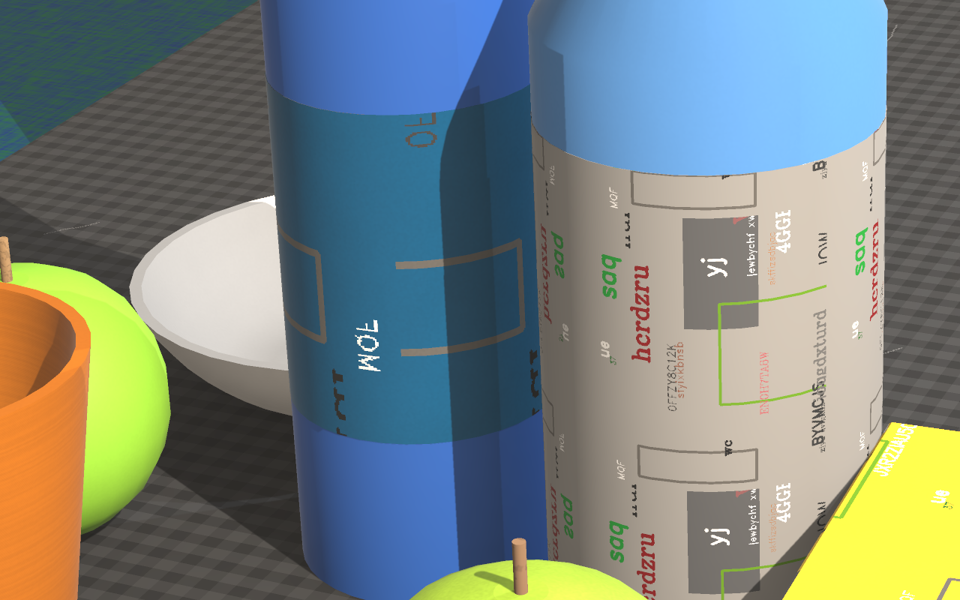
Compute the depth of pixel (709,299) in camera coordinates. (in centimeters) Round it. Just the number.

56

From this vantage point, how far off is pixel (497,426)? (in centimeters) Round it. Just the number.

63

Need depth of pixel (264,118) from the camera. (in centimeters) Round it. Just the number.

93

